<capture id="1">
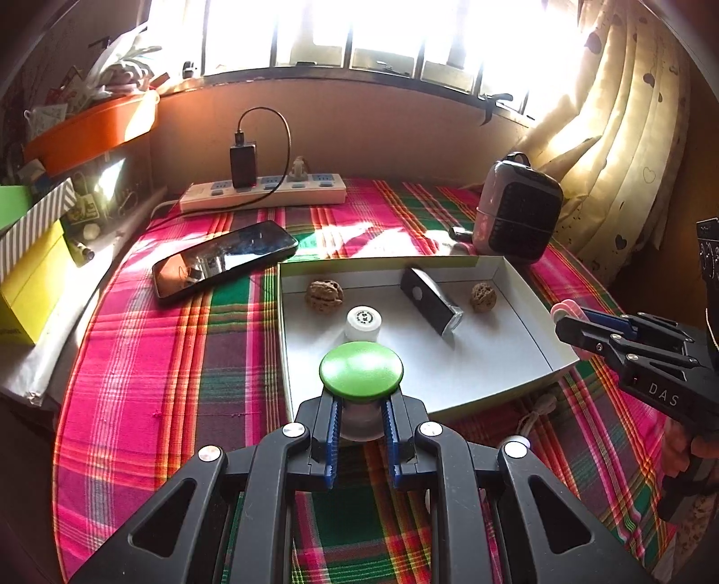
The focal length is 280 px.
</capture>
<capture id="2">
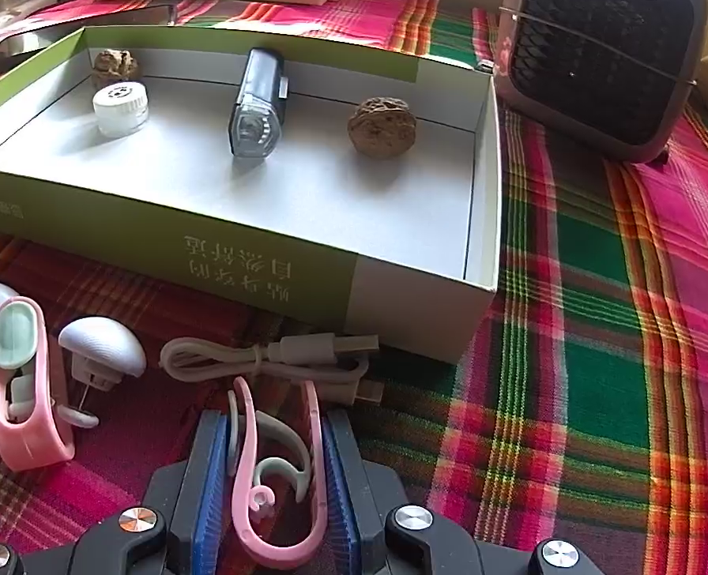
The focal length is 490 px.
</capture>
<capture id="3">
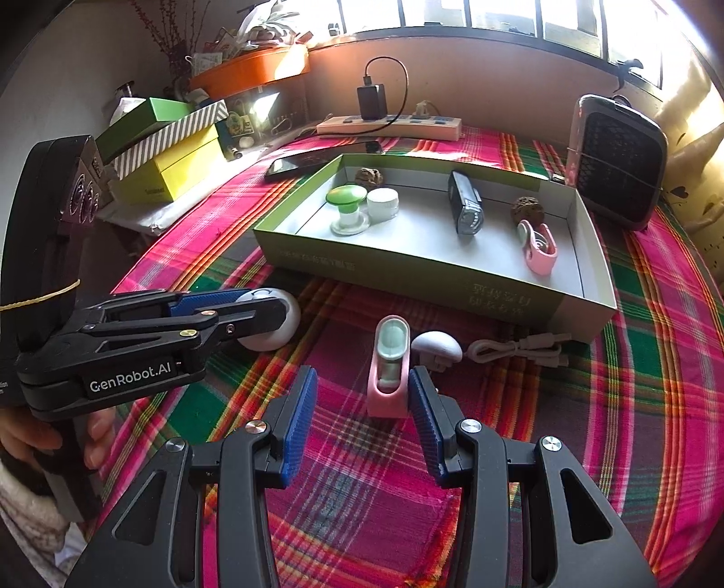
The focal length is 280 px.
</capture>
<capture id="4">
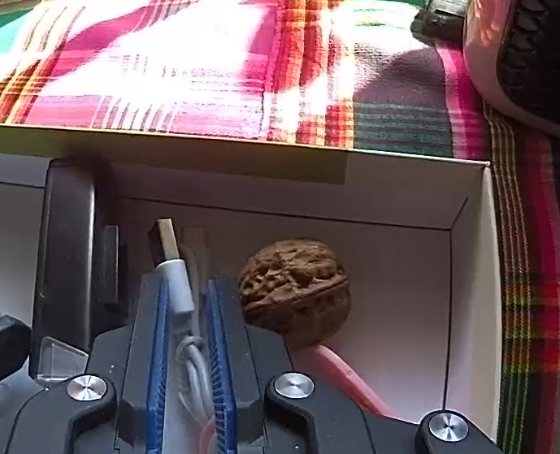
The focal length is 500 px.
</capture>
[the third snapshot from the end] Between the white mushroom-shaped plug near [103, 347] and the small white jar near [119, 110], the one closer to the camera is the white mushroom-shaped plug.
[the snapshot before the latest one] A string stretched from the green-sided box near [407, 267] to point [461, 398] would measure 0.076m.
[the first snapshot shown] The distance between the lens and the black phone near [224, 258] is 0.260m.
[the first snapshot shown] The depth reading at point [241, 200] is 0.353m.
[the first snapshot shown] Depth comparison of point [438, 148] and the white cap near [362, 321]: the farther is point [438, 148].
